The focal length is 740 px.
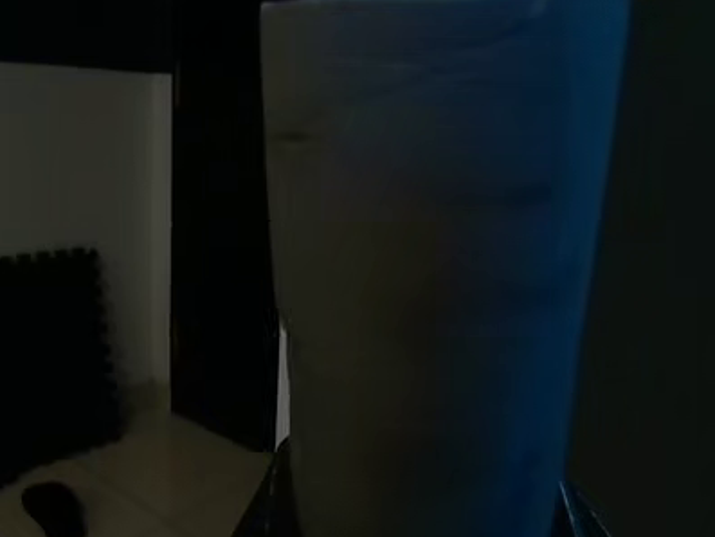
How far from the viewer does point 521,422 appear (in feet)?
0.19

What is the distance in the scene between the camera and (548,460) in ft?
0.21

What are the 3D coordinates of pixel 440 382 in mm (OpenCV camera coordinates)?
(6, 9, 56)

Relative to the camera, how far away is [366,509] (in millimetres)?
60

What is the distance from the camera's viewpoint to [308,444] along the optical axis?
0.207 ft

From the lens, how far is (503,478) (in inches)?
2.34

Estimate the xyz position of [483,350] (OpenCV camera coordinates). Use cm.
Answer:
(1.0, 0.6, 5.6)

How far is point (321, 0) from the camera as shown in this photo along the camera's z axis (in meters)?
0.06

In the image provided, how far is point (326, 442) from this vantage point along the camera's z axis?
0.06 m

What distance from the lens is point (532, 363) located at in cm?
5.8

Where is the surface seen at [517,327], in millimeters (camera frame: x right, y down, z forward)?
(12, 5, 57)

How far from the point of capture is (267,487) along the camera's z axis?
0.260 ft
